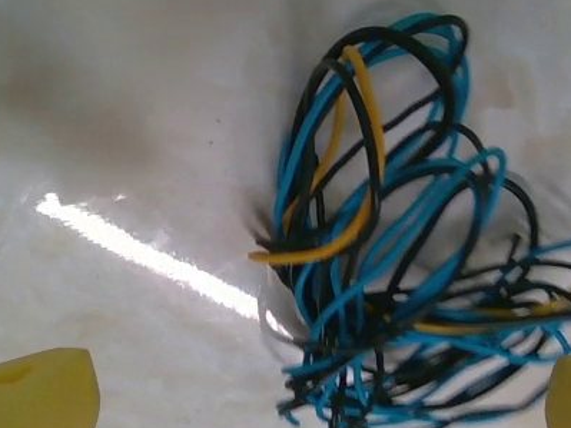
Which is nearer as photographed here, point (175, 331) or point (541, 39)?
point (541, 39)

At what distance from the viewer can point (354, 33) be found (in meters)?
0.122

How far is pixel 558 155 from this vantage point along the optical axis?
149mm

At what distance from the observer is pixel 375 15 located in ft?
0.410

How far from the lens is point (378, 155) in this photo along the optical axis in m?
0.118

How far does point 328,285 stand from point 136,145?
55mm

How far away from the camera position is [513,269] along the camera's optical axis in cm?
16.0

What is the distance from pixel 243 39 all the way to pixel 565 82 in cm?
8.4

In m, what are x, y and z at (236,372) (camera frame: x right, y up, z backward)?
(-0.014, -0.045, -0.163)

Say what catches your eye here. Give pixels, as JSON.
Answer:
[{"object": "cables", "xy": [399, 272]}]

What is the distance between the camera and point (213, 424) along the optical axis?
0.558 feet

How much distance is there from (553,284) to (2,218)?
5.96 inches

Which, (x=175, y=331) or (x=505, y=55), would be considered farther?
(x=175, y=331)

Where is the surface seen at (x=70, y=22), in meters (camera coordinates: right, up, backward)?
(-0.044, 0.040, -0.117)

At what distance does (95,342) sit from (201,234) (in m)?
0.041

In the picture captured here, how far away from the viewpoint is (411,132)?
0.139 meters

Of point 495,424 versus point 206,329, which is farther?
point 495,424

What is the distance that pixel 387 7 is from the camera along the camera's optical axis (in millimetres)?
124
